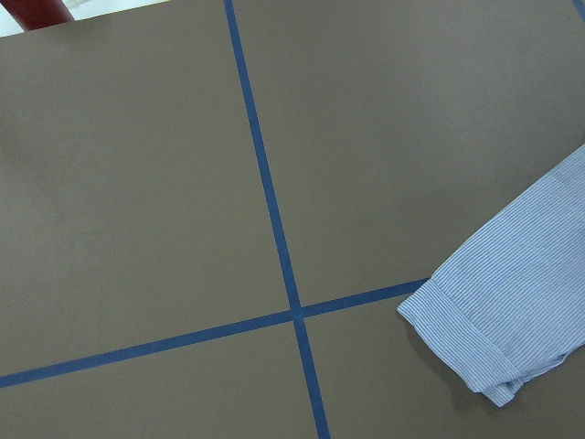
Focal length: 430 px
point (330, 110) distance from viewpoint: 46.1 cm
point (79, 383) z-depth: 38.1 cm
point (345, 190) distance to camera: 43.0 cm
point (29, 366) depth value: 38.8 cm
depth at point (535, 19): 48.8 cm
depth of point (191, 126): 46.1 cm
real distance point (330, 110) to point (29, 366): 38.6 cm
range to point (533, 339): 37.3 cm
